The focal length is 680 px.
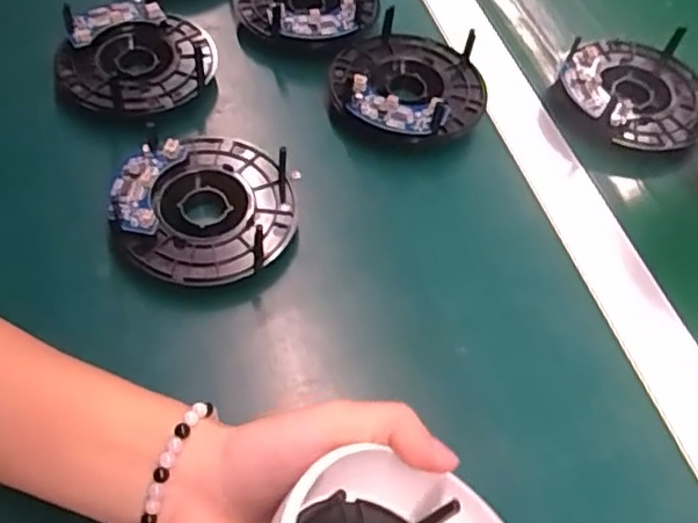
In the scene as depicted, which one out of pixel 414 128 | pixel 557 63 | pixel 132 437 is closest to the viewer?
pixel 132 437

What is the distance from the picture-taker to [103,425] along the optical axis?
0.257 m

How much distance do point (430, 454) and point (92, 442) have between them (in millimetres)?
126

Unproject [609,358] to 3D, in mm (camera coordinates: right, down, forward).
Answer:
(135, 51, 369)

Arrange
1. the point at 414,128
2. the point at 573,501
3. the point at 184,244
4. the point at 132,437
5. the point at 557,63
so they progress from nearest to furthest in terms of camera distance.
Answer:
the point at 132,437, the point at 573,501, the point at 184,244, the point at 414,128, the point at 557,63

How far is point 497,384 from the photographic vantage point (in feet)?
1.164

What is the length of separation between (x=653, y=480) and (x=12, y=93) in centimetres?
43.1

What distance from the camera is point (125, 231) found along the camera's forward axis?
354 millimetres

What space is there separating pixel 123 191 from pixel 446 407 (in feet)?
0.673

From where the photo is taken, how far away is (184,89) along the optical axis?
0.430 m

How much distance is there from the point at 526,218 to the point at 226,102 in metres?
0.205

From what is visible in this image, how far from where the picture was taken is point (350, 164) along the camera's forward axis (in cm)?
43.3

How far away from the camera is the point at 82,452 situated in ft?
0.826

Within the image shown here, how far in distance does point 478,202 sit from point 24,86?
30.0 cm

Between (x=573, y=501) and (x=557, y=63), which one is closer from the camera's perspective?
(x=573, y=501)

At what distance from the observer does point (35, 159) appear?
0.401 metres

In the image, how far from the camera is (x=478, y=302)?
1.240ft

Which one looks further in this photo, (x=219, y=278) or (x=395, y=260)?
(x=395, y=260)

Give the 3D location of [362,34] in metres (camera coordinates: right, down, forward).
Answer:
(0.008, -0.157, 0.470)

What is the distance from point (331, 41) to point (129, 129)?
15.0 centimetres

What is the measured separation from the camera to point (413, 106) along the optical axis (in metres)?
0.433

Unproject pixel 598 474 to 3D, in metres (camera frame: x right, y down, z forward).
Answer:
(0.118, 0.101, 0.336)

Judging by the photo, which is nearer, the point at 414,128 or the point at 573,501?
the point at 573,501
